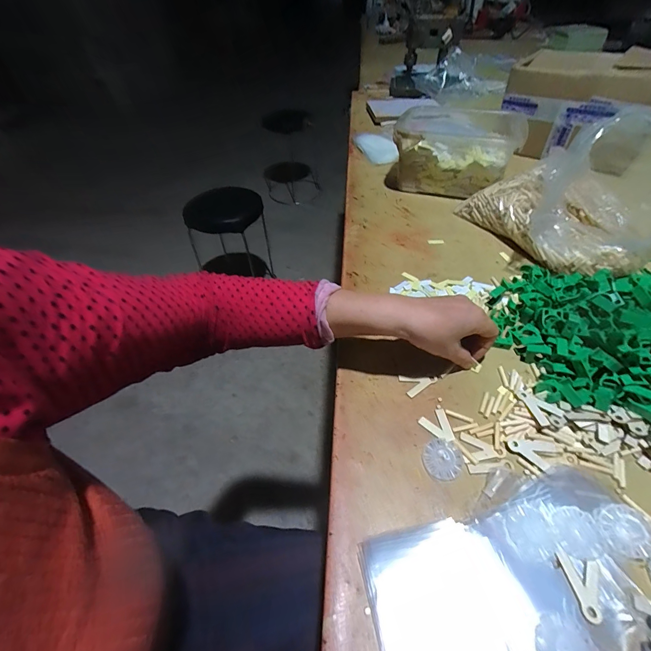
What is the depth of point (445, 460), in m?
0.332
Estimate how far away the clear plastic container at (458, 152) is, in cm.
70.4
